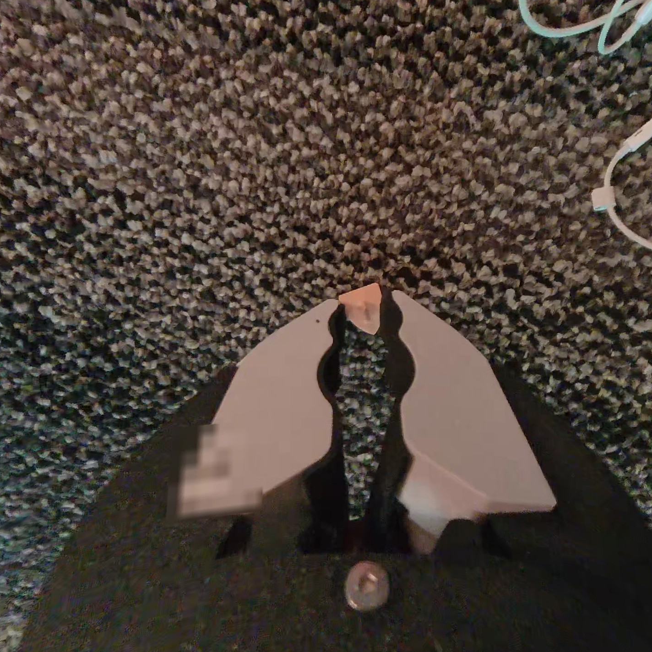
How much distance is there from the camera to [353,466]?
159 millimetres

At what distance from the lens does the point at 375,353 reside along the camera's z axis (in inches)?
5.88

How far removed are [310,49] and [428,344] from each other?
0.113 meters

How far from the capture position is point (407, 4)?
0.126 metres

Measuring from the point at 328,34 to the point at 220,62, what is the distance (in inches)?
1.56

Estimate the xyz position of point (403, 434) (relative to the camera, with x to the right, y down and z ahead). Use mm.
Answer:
(17, 22, 73)

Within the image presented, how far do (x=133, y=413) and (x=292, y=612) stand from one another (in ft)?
0.465

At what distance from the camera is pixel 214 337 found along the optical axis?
0.157m

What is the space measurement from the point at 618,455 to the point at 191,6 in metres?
0.239

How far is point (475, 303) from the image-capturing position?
141 millimetres

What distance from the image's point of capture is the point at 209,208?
14.8 cm

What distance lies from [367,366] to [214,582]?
0.106 metres

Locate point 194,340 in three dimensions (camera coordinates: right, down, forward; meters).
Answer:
(-0.051, 0.006, 0.158)

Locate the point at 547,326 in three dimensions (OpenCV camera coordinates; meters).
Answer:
(0.091, 0.000, 0.139)

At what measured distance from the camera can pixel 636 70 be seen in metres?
0.119

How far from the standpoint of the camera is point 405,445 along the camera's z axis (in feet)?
0.234

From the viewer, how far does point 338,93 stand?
0.440ft
